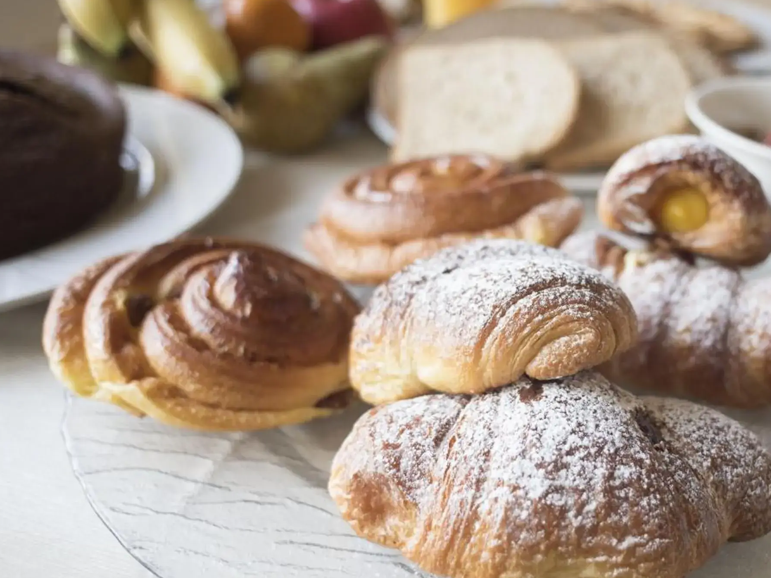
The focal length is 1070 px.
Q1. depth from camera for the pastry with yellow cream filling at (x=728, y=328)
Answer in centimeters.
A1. 39.6 centimeters

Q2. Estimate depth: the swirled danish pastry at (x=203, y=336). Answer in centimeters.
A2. 37.9 centimeters

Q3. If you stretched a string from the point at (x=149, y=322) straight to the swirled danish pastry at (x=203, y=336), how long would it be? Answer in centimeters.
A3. 2.0 centimeters

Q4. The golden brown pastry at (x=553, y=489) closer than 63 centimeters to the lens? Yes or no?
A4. yes

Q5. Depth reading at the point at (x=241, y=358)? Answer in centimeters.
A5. 37.7 centimeters

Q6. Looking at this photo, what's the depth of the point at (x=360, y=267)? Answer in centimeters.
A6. 45.4 centimeters

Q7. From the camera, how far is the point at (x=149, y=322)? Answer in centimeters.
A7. 37.9 centimeters

